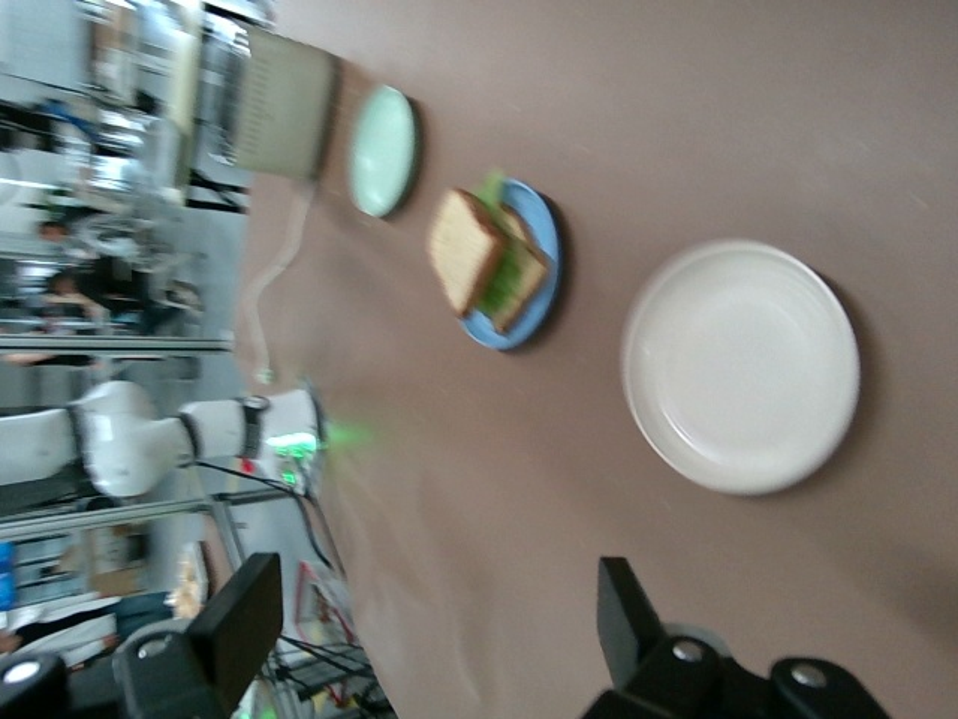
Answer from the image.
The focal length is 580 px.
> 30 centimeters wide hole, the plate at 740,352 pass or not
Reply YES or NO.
YES.
